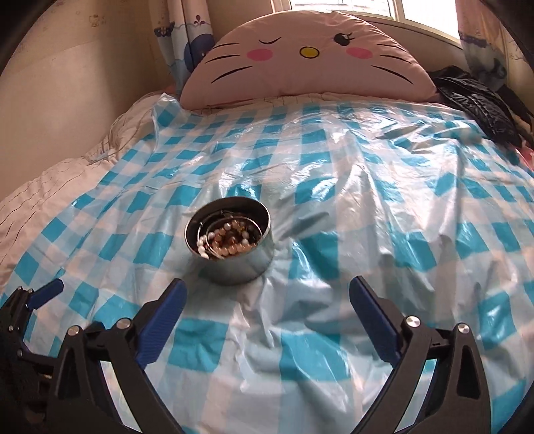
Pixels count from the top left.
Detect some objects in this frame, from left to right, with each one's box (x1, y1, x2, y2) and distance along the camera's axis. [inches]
1. round metal bowl: [185, 197, 274, 285], 8.0 in
2. beaded bracelet: [197, 211, 261, 259], 9.1 in

